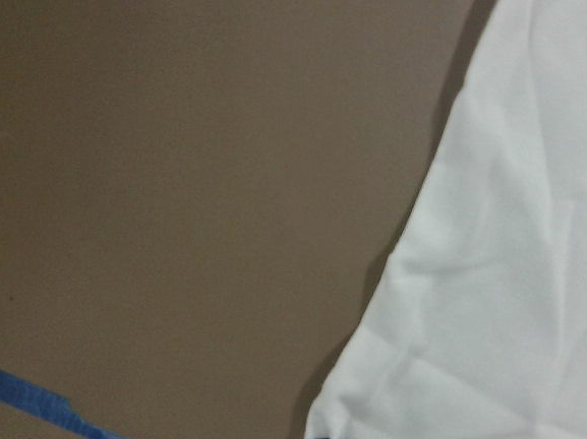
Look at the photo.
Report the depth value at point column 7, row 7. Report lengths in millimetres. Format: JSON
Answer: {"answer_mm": 154}
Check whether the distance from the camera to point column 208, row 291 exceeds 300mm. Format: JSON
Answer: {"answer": false}
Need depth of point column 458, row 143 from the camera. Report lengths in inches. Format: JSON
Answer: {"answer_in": 6}
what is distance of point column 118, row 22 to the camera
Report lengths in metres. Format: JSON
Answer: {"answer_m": 0.15}
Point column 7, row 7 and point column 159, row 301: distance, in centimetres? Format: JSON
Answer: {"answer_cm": 11}
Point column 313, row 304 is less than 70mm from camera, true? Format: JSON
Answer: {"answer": false}
